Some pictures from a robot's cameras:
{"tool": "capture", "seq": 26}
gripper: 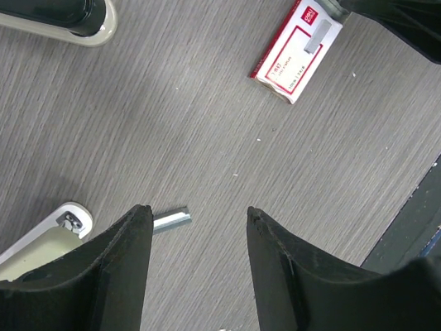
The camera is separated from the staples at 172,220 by 27.0 cm.
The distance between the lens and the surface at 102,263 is 8.0 cm.
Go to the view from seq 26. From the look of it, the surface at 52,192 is 24.1 cm from the camera.
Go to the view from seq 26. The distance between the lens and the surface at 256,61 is 24.9 cm.
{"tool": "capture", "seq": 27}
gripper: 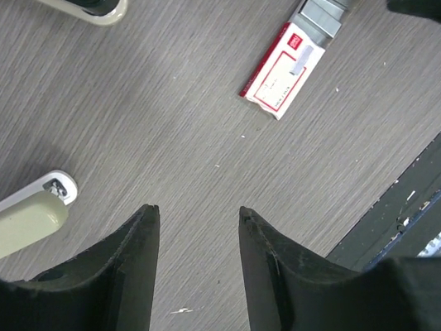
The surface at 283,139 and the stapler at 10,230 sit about 23.1 cm from each other.
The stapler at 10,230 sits 21.5 cm from the camera.
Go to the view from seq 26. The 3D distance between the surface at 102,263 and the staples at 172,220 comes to 19.2 cm.
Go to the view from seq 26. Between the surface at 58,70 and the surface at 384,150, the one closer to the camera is the surface at 58,70.
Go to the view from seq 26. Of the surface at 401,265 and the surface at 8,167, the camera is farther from the surface at 401,265.
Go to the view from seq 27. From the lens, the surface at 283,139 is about 30.1 cm away.
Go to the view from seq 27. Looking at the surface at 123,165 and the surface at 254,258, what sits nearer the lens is the surface at 254,258.
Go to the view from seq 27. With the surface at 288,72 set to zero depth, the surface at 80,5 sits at -9.0 cm.
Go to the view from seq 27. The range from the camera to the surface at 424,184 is 36.4 cm.
